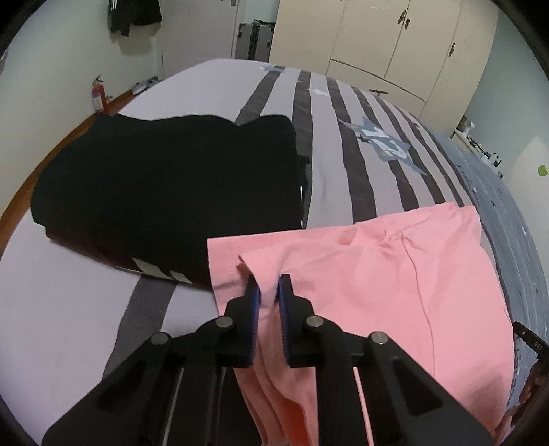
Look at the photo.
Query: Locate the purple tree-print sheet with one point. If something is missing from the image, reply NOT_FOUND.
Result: NOT_FOUND
Query: At which pixel can you see a folded black garment, and how far away, in mm? If something is missing from the image, reply NOT_FOUND.
Result: column 165, row 192, 140 millimeters
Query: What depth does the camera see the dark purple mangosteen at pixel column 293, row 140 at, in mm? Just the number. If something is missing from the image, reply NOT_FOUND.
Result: NOT_FOUND
Query: Find out if the pink garment at pixel column 377, row 285 is farther than 76 millimeters from the camera
If something is missing from the image, reply NOT_FOUND.
Result: yes
